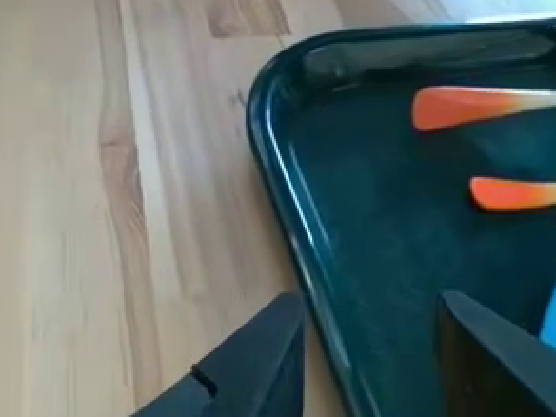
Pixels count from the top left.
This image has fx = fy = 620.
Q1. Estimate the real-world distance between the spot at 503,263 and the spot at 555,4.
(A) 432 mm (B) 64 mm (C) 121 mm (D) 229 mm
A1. (D) 229 mm

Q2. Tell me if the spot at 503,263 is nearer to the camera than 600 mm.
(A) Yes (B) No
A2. (A) Yes

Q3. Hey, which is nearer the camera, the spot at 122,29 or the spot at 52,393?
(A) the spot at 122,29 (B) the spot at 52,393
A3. (B) the spot at 52,393

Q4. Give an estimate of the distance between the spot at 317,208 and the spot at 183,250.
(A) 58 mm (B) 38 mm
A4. (A) 58 mm

